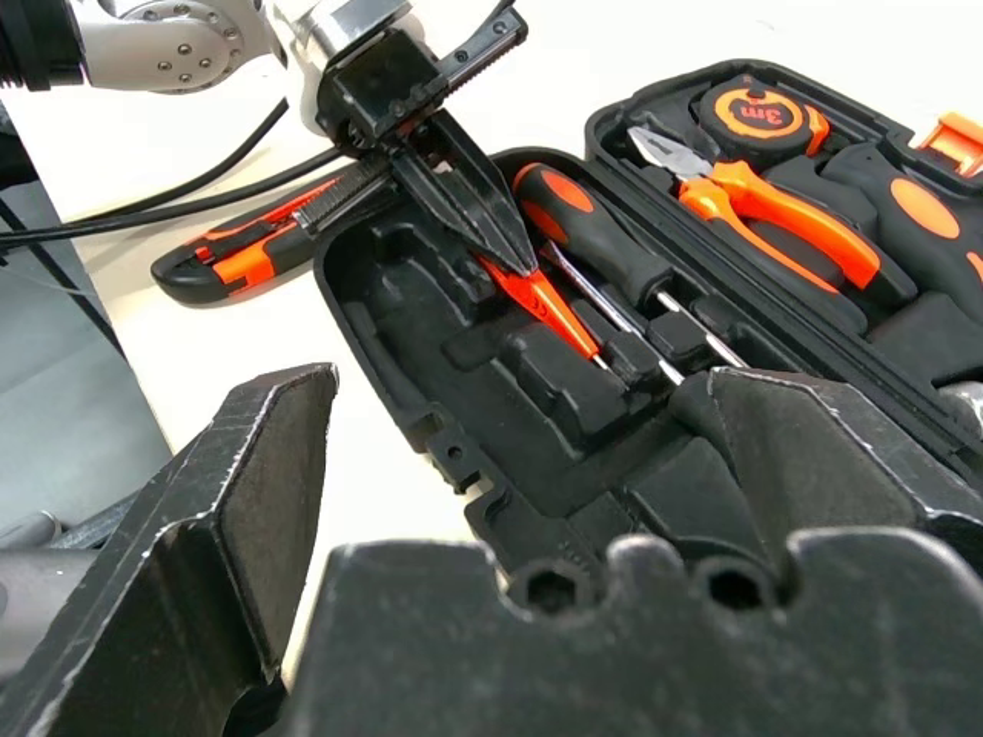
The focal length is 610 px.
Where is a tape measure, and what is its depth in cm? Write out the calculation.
Position in the image: (759, 126)
Edge pixels: (703, 100), (813, 154)
Apparent size = √((813 - 703)² + (154 - 100)²) = 123 px
True size ≈ 5.8 cm
Depth = focal length · true size / apparent size = 610 · 5.8 / 123 = 28.8 cm
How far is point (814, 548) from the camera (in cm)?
5.5
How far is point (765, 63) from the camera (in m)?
0.31
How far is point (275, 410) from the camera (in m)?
0.07
